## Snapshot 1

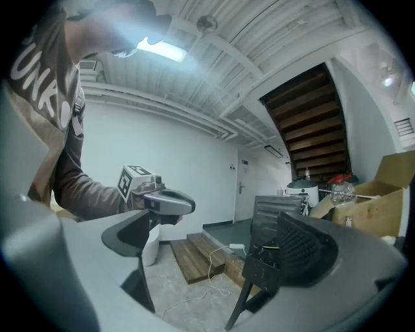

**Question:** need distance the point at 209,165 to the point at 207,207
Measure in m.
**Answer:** 0.99 m

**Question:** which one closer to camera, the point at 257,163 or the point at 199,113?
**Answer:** the point at 199,113

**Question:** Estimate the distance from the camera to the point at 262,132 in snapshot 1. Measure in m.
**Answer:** 2.64 m

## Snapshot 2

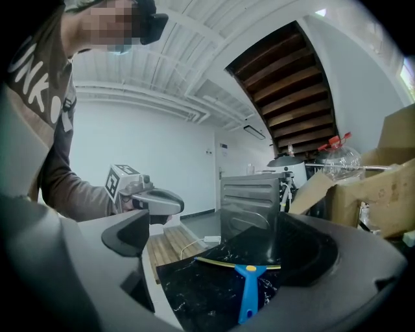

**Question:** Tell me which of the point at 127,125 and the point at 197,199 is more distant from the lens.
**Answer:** the point at 197,199

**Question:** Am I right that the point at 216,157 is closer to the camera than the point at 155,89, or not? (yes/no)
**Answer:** no

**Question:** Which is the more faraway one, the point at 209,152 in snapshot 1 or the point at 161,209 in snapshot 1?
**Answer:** the point at 209,152 in snapshot 1

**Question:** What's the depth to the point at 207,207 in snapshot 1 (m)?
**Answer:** 2.15 m

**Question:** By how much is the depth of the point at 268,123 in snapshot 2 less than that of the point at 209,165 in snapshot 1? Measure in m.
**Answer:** 0.69 m

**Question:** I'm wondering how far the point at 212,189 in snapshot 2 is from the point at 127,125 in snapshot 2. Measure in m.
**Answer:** 2.31 m

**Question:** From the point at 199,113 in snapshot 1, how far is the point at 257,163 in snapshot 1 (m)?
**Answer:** 2.78 m

